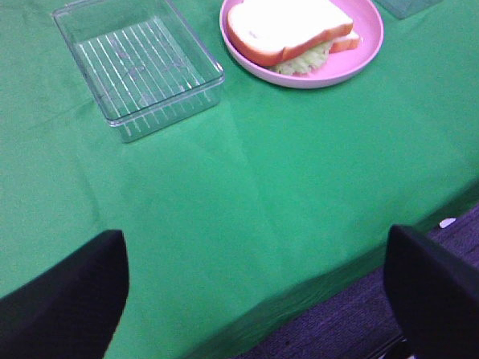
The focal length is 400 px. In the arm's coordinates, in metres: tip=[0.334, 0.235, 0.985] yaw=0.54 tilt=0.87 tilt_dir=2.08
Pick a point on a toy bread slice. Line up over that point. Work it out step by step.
Toy bread slice: pixel (349, 42)
Spot straight below the gripper: (236, 333)
Error right in the image: about 0.137 m
Error up in the image: about 0.341 m
Image right, in the arm's axes = (cos(yaw), sin(yaw)) = (cos(0.54), sin(0.54)) = (0.858, 0.514)
Image up, in the arm's axes = (-sin(yaw), cos(yaw)) = (-0.514, 0.858)
Move = error right * image right + error up * image up = 0.137 * (0.858, 0.514) + 0.341 * (-0.514, 0.858) = (-0.058, 0.363) m
Target = tip + move = (0.334, 0.235) + (-0.058, 0.363) = (0.276, 0.598) m
Length of the move = sqrt((-0.058)^2 + 0.363^2) = 0.368 m
Lined up before the move (within 0.02 m)? 0.368 >= 0.02, so no
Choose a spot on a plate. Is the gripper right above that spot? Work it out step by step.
Plate: pixel (343, 64)
Spot straight below the gripper: (236, 333)
Error right in the image: about 0.129 m
Error up in the image: about 0.313 m
Image right, in the arm's axes = (cos(yaw), sin(yaw)) = (cos(0.54), sin(0.54)) = (0.858, 0.514)
Image up, in the arm's axes = (-sin(yaw), cos(yaw)) = (-0.514, 0.858)
Move = error right * image right + error up * image up = 0.129 * (0.858, 0.514) + 0.313 * (-0.514, 0.858) = (-0.050, 0.335) m
Target = tip + move = (0.334, 0.235) + (-0.050, 0.335) = (0.284, 0.570) m
Length of the move = sqrt((-0.050)^2 + 0.335^2) = 0.339 m
Lined up (within 0.02 m)? 0.339 >= 0.02, so no
